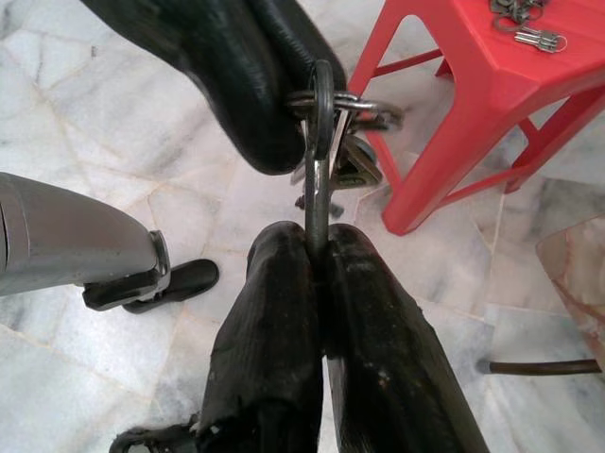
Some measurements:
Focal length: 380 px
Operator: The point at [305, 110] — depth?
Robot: Around 7.8cm.
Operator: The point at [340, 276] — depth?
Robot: Around 7.2cm.
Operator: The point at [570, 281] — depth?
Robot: Around 55.8cm.
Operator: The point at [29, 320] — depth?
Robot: Around 75.6cm.
